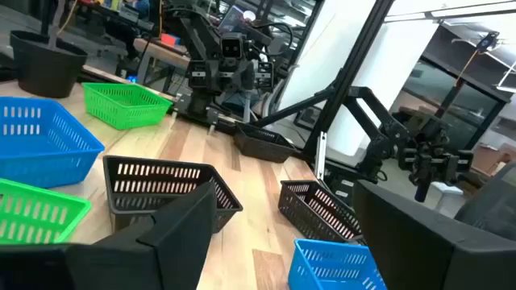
If the photo were flipped horizontally, which side would the black basket located at (146, 181) be on, left or right?
Right

Drag the black basket located at (146, 181) horizontally toward the nearest side edge of the frame. Which of its sides is at the front, left or right?
Left

